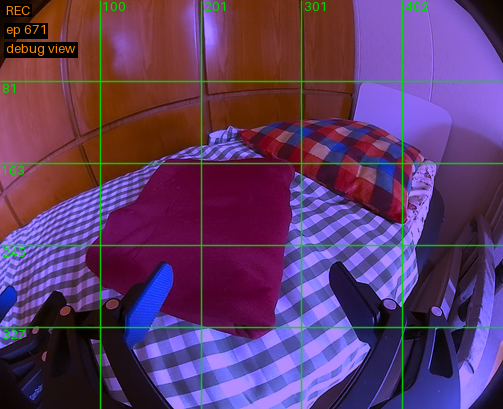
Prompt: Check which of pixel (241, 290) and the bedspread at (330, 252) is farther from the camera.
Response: The bedspread at (330, 252).

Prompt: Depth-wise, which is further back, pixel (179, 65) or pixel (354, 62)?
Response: Pixel (354, 62).

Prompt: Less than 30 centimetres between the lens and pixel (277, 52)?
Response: No.

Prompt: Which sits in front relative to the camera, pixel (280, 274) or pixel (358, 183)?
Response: Pixel (280, 274).

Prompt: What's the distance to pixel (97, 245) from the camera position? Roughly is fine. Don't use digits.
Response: Seventeen centimetres.

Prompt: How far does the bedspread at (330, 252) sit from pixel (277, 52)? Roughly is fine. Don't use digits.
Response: Sixty-seven centimetres.

